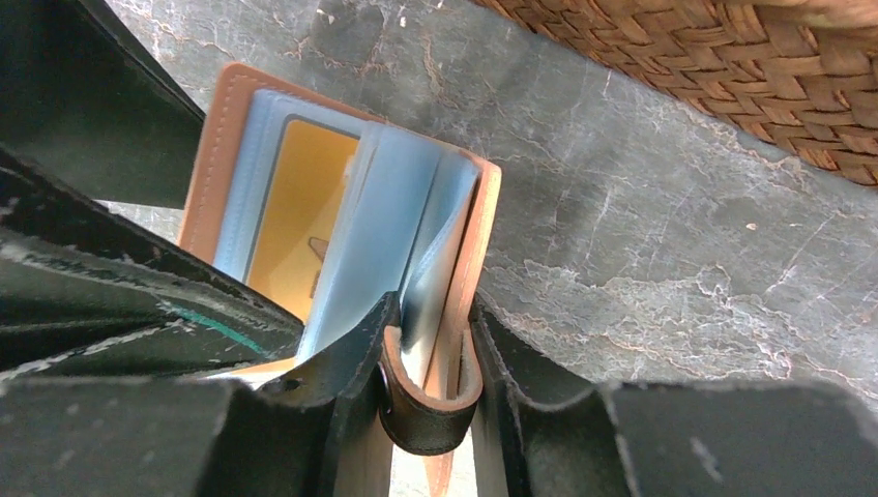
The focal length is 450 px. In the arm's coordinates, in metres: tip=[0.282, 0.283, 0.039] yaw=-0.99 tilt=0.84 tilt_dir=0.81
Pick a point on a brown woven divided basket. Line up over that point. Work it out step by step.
Brown woven divided basket: pixel (769, 61)
Spot straight below the gripper: (432, 300)
Offset right in the image ≈ 0.085 m
Offset up in the image ≈ 0.062 m
Image right, in the arm's axes = (cos(yaw), sin(yaw)) = (cos(-0.99), sin(-0.99)) = (0.549, -0.836)
Image up, in the arm's axes = (-sin(yaw), cos(yaw)) = (0.836, 0.549)
Move = offset right × image right + offset up × image up = 0.085 × (0.549, -0.836) + 0.062 × (0.836, 0.549) = (0.098, -0.037) m
New position = tip + move = (0.282, 0.283) + (0.098, -0.037) = (0.380, 0.246) m
Distance to move = √(0.098² + (-0.037)²) = 0.105 m
Lined up already (within 0.02 m)? 0.105 ≥ 0.02, so no
